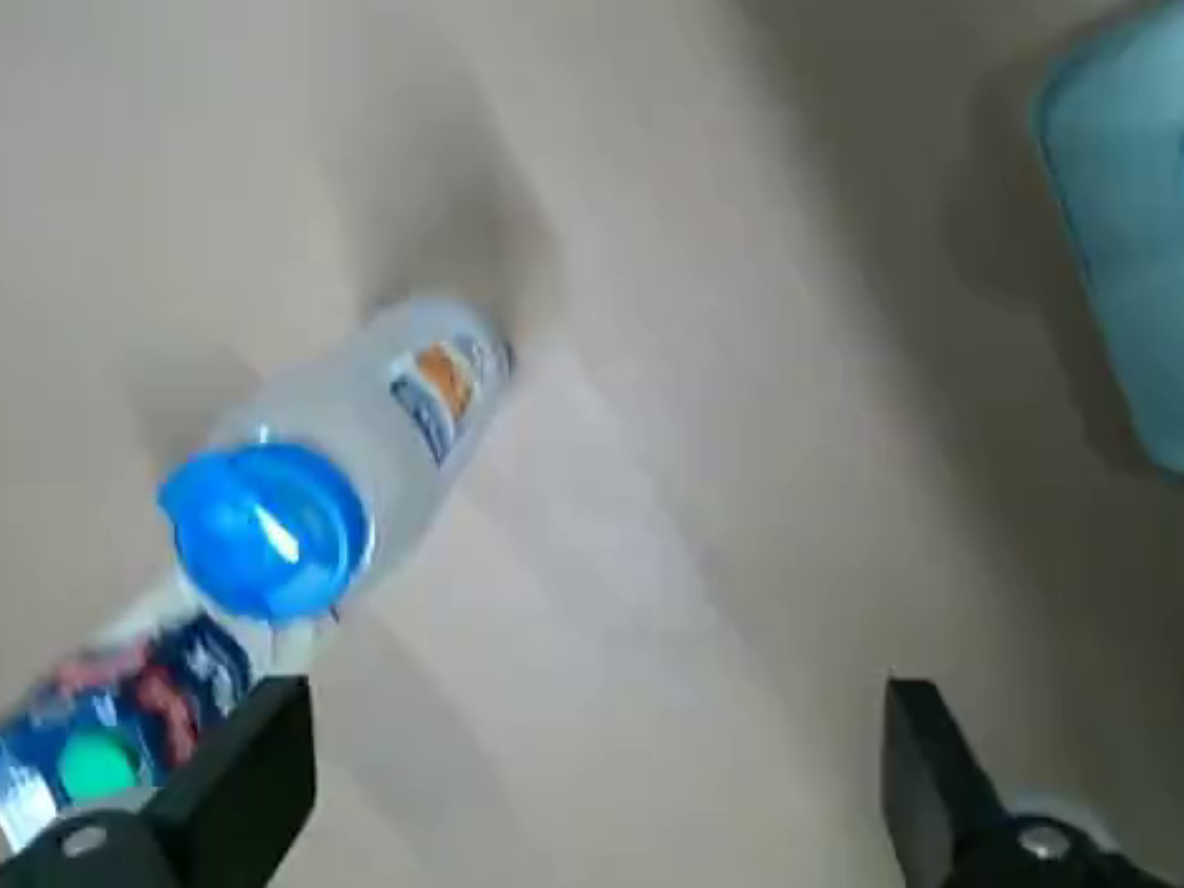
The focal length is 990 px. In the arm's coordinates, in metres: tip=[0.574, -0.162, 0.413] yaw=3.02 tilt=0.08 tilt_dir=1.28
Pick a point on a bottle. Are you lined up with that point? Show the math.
Bottle: at (317, 487)
Spot straight below the gripper: (664, 313)
Gap right in the picture: about -0.110 m
Gap up in the picture: about -0.022 m
Picture right, in the arm's axes = (cos(yaw), sin(yaw)) = (cos(3.02), sin(3.02)) = (-0.993, 0.121)
Picture up, in the arm's axes = (-sin(yaw), cos(yaw)) = (-0.121, -0.993)
Move = gap right * picture right + gap up * picture up = -0.110 * (-0.993, 0.121) + (-0.022) * (-0.121, -0.993) = (0.112, 0.009) m
Goal = tip + move = (0.574, -0.162) + (0.112, 0.009) = (0.686, -0.153) m
Length of the move = sqrt(0.112^2 + 0.009^2) = 0.112 m
Lined up (within 0.02 m)? 0.112 >= 0.02, so no
